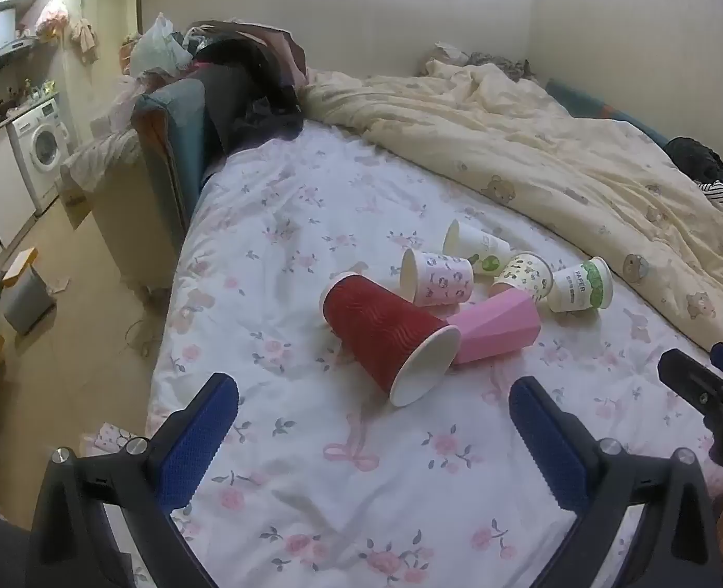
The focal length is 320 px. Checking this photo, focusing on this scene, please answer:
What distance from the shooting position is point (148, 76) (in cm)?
56.9

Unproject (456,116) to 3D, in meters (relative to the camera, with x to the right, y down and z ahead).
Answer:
(0.245, -0.462, 0.717)

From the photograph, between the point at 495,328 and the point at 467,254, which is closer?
the point at 495,328

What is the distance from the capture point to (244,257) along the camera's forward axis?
1.318 feet

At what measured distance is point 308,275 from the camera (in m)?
0.397

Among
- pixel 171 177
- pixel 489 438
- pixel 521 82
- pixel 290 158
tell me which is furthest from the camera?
pixel 521 82

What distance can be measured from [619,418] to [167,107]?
733 millimetres

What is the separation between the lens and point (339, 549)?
0.617ft

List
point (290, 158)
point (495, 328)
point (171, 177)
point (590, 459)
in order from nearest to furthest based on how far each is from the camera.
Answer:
point (590, 459) → point (495, 328) → point (171, 177) → point (290, 158)

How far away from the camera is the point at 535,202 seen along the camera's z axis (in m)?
0.488

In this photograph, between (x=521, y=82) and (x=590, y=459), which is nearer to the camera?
(x=590, y=459)

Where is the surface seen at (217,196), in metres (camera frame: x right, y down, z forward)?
(-0.243, -0.162, 0.484)

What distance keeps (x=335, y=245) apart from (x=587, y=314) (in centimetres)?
37.2

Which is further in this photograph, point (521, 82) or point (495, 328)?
point (521, 82)

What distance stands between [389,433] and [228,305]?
21.8 centimetres

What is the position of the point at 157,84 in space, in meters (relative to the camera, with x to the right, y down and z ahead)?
(-0.547, -0.546, 0.581)

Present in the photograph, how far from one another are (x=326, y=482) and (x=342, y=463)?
0.84 inches

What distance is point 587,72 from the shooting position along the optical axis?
3.124 feet

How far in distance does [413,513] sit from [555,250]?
43.8 centimetres

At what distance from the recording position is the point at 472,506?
0.706 feet

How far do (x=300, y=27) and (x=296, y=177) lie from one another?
1.159 meters

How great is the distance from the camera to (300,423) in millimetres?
264

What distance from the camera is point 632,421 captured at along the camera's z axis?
9.80 inches
